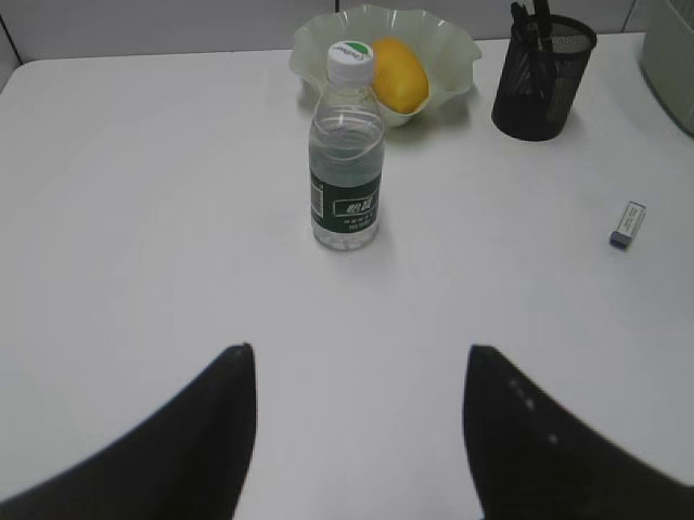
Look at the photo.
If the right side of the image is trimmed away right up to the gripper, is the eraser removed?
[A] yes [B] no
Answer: [A] yes
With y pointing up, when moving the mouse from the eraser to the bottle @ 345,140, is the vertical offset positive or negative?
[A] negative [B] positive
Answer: [B] positive
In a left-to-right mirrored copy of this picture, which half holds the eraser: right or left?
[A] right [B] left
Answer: [B] left
